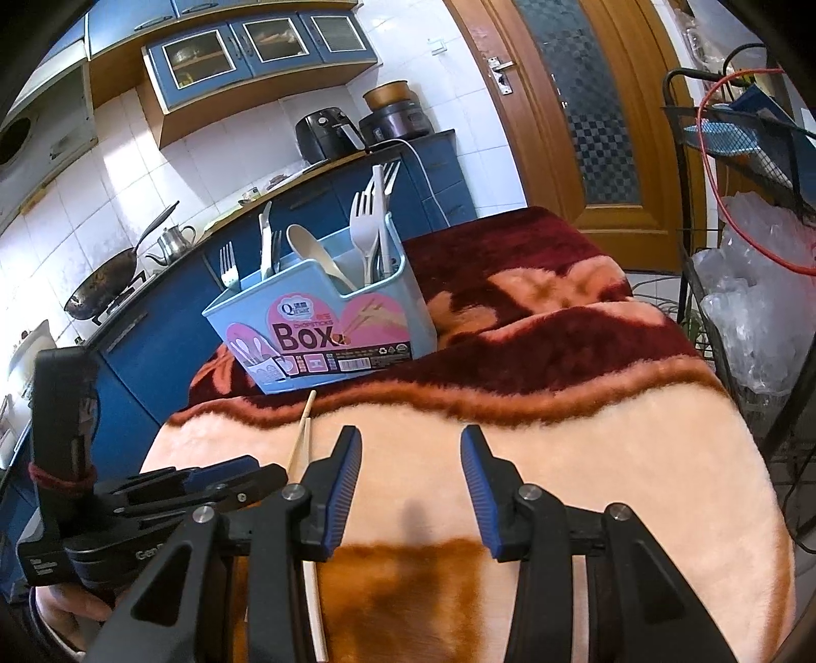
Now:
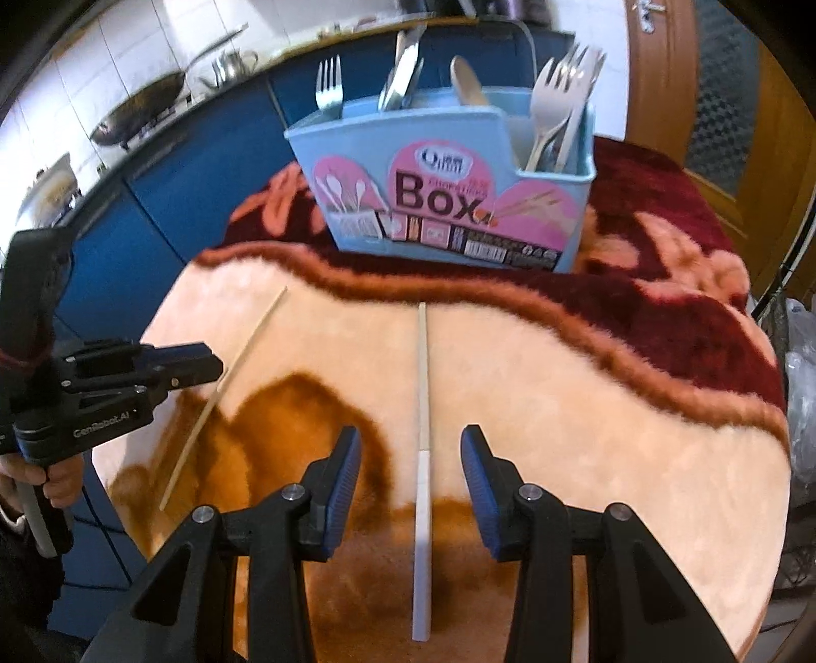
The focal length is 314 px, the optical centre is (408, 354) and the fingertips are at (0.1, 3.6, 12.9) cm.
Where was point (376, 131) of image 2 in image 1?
[252, 298]
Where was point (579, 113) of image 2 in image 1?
[384, 227]
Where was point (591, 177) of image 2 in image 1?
[400, 272]
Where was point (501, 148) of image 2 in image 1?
[325, 285]
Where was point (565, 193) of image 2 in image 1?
[384, 296]
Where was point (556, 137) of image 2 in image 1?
[378, 253]
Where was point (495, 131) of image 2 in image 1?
[315, 274]
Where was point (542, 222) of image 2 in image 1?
[380, 325]
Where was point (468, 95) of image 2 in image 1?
[308, 250]
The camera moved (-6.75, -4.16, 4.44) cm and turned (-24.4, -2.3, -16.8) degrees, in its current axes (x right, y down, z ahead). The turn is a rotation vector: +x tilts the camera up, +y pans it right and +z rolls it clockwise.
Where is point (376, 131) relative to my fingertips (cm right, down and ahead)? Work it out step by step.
In image 1: (252, 298)
Lens distortion: too large to triangulate
Depth ≈ 13.6 cm
Right of the camera ≈ -1.7 cm
Down from the camera ≈ -11.9 cm
From the fingertips = (right, down, depth) - fingertips = (-1.7, -11.9, 13.6) - (0.1, 3.6, 12.9) = (-1.8, -15.5, 0.7) cm
Between the fingers? no
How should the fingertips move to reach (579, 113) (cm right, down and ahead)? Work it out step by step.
In image 1: (384, 227)
Lens distortion: too large to triangulate
Depth ≈ 11.9 cm
Right of the camera ≈ 9.8 cm
Down from the camera ≈ -13.8 cm
From the fingertips = (right, down, depth) - fingertips = (9.8, -13.8, 11.9) - (0.1, 3.6, 12.9) = (9.7, -17.4, -1.0) cm
Between the fingers? no
